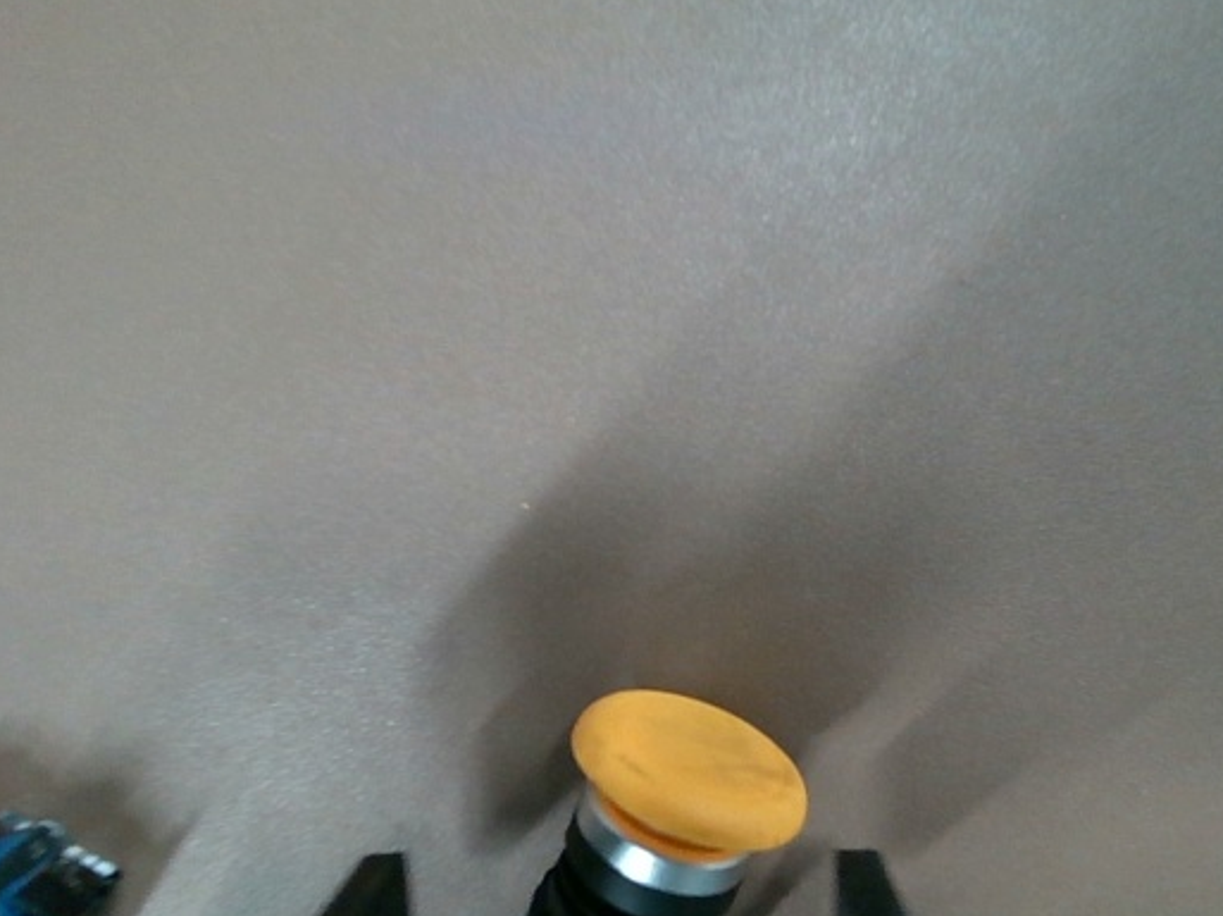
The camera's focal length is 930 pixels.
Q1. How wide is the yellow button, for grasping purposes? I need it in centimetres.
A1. 3.7

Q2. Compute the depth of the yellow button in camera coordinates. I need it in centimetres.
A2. 13.7

